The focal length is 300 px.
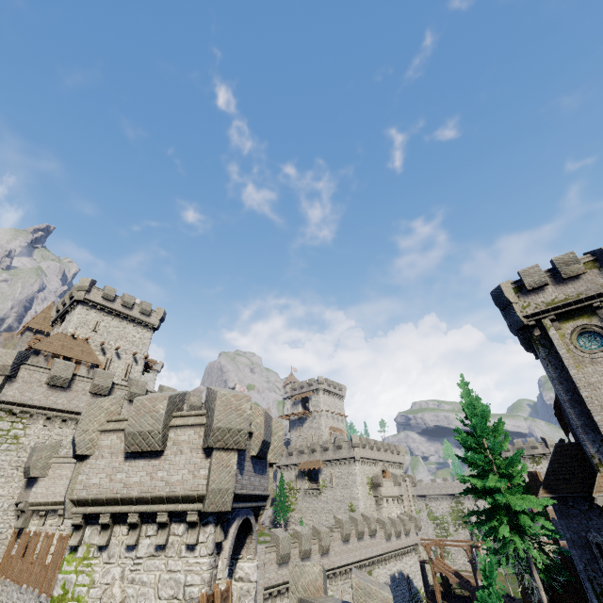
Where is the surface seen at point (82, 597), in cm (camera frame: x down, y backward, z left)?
(883, -898, 653)

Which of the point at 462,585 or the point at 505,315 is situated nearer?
the point at 505,315

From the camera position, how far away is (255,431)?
12500 mm

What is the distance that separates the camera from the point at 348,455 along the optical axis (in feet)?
180

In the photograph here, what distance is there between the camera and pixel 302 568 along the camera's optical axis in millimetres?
11977

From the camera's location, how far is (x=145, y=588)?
29.0 feet

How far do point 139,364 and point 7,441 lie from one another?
68.6 ft

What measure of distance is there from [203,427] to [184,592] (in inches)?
173

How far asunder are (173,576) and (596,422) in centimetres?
2323

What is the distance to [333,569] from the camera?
29969 millimetres

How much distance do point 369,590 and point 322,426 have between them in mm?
61050

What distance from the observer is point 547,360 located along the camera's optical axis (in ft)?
69.5

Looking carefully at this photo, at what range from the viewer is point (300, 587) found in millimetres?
11695

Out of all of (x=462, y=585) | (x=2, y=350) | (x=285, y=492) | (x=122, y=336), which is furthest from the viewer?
(x=285, y=492)

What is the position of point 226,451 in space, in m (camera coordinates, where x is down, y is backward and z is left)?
(5.09, -10.22, 2.54)

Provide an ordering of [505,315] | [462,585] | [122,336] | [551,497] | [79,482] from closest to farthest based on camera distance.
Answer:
[79,482], [551,497], [505,315], [122,336], [462,585]

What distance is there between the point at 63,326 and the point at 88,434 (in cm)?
3587

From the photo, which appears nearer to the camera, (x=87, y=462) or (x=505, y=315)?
(x=87, y=462)

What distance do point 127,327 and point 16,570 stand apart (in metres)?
29.0

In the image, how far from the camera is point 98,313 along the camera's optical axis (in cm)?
3947

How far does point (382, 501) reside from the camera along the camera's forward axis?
2067 inches

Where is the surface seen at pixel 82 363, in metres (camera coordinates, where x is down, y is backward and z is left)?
(6.98, -34.09, 24.77)

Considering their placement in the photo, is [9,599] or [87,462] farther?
[9,599]
